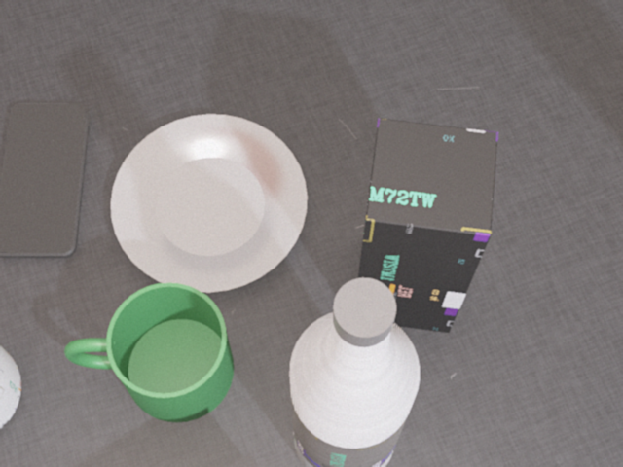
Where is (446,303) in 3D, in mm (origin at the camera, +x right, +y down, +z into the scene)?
(97, 50, 730)

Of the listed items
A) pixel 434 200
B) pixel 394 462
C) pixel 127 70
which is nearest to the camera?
pixel 434 200

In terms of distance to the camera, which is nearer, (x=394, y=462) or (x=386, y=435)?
(x=386, y=435)

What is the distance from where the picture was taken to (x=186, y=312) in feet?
2.54

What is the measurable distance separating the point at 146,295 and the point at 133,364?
3.06 inches

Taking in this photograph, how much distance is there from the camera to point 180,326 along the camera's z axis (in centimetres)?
79.0

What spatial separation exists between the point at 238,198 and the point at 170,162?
66mm

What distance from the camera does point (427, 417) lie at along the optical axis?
76.6 centimetres

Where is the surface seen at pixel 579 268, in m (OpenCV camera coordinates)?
(0.216, 0.028, 0.814)

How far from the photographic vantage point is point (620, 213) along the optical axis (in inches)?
32.80

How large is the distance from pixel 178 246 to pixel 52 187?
0.12 meters

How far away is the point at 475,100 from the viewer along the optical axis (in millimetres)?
874

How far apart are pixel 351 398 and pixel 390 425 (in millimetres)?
40

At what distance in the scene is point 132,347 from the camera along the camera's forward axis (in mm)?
779

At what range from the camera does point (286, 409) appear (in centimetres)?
76.9

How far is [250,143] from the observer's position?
33.25 inches

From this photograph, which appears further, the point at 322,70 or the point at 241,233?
the point at 322,70
